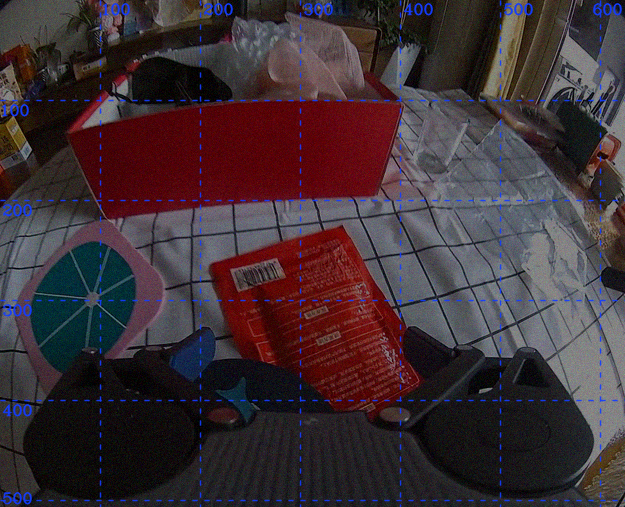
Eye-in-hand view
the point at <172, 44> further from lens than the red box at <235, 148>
yes
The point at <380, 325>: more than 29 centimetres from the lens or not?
no
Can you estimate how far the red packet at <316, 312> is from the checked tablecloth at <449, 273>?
~12.6 centimetres
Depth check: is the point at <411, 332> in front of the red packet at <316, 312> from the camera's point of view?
yes
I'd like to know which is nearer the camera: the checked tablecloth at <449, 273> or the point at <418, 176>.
the checked tablecloth at <449, 273>
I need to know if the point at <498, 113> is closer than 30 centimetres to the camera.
no
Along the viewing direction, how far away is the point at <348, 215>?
~27.0 centimetres
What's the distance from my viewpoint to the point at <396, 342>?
~19.7 centimetres
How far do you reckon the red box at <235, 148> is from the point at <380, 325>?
~17.3 centimetres
